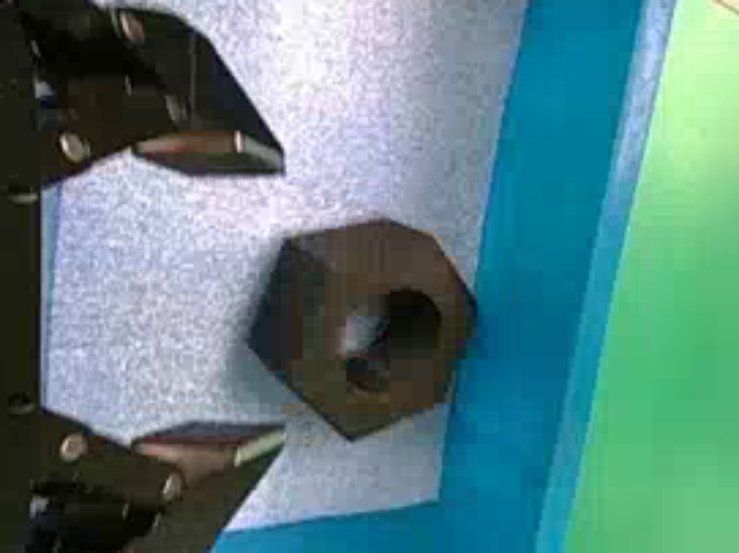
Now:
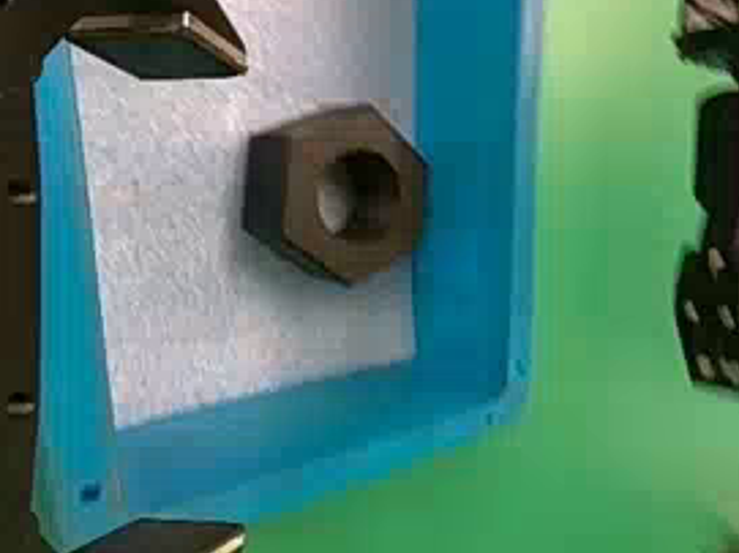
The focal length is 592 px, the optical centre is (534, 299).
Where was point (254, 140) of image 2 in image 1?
[286, 248]
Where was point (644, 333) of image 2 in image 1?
[722, 489]
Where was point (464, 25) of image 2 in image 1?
[550, 145]
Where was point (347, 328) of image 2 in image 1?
[360, 465]
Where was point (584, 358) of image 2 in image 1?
[644, 513]
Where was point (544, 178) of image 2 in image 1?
[626, 307]
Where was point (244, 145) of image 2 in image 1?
[271, 255]
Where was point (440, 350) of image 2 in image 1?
[463, 506]
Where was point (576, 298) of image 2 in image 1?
[645, 444]
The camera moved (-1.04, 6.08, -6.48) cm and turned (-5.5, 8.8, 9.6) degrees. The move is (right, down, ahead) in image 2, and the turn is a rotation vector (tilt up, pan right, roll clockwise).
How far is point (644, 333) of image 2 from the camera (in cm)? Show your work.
In image 1: (722, 489)
Lens distortion: small
Without the rotation = (722, 489) rotated by (5.5, -8.8, -9.6) degrees = (645, 398)
Parallax in y = 398 - 333 = 65 px
Pixels from centre = 398 - 299 = 99 px
Depth = (focal length · move down - pixels from centre · move ahead) / parallax = (592 · 6.08 - 99 · (-6.48)) / 65 = (3599.36 - (-641.52)) / 65 = 4240.88 / 65 = 65.2 cm
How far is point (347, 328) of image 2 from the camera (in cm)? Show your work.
In image 1: (360, 465)
Lens distortion: small
Without the rotation = (360, 465) rotated by (5.5, -8.8, -9.6) degrees = (289, 448)
Parallax in y = 448 - 328 = 120 px
Pixels from centre = 448 - 299 = 149 px
Depth = (focal length · move down - pixels from centre · move ahead) / parallax = (592 · 6.08 - 149 · (-6.48)) / 120 = (3599.36 - (-965.52)) / 120 = 4564.88 / 120 = 38.0 cm
